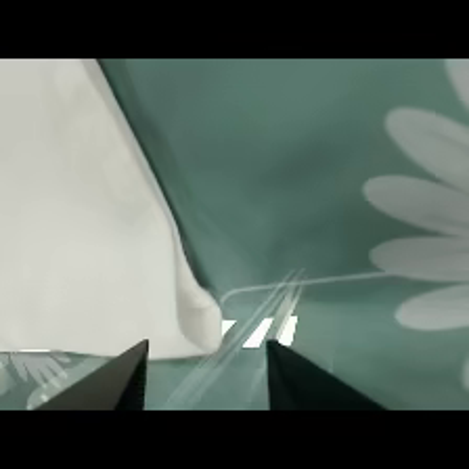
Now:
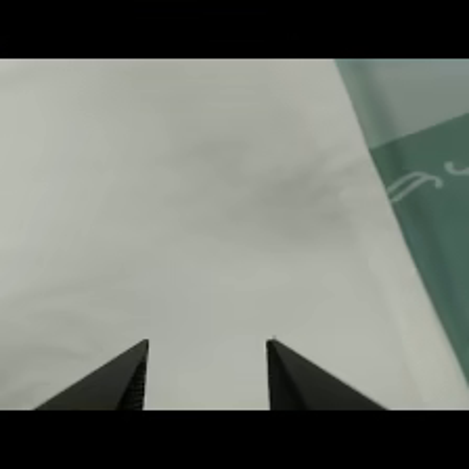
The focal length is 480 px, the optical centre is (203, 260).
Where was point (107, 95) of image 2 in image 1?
out of view
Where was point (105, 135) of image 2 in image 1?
out of view
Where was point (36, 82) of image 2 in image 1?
out of view
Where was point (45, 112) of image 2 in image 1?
out of view
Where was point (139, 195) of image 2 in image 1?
out of view
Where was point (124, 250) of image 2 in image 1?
out of view
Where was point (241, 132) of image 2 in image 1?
out of view
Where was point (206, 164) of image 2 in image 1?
out of view
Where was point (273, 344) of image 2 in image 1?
on the gripper
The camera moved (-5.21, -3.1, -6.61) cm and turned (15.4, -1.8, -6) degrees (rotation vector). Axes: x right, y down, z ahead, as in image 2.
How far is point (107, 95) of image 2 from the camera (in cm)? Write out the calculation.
In image 1: out of view, so can't triangulate
Depth by eye ~ 27.8 cm
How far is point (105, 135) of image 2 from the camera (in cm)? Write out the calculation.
In image 1: out of view, so can't triangulate
Depth by eye ~ 28.8 cm
